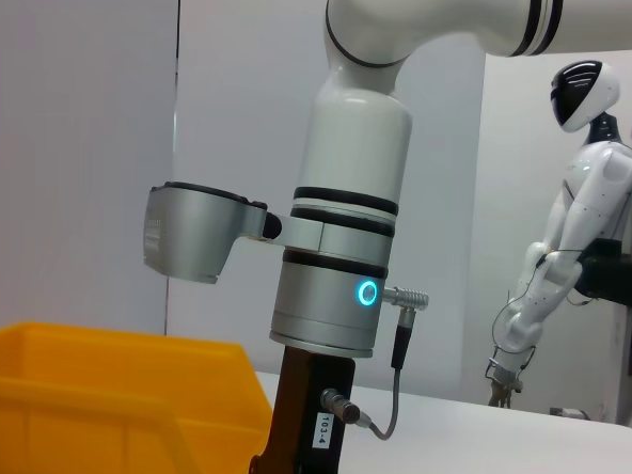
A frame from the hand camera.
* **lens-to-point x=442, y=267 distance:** 822mm
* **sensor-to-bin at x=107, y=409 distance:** 365mm
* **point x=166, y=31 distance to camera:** 838mm
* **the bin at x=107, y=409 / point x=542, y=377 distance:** 2318mm
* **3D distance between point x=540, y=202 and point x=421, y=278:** 1613mm
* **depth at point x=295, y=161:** 845mm
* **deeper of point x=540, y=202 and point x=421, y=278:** point x=540, y=202
